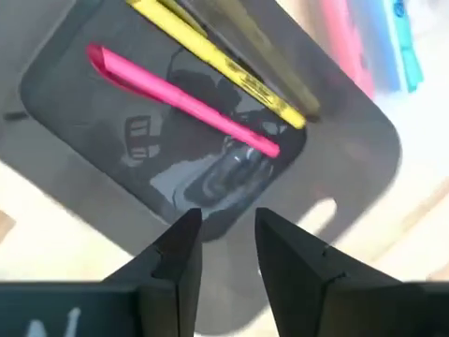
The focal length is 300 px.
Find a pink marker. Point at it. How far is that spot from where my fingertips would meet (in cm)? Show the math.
Where the fingertips would meet: at (231, 224), depth ≈ 11.0 cm
Pink marker: at (181, 98), depth ≈ 19.1 cm
Forward = object depth - fingertip depth = 19.1 - 11.0 = 8.1 cm
Right of the fingertips ≈ -2.4 cm
Down from the fingertips ≈ -6.5 cm
Total distance = √(forward² + right² + down²) = √(8.1² + (-2.4)² + (-6.5)²) = 10.7 cm
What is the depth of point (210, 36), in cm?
19.3
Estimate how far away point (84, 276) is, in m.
0.231
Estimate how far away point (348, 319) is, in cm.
5.1
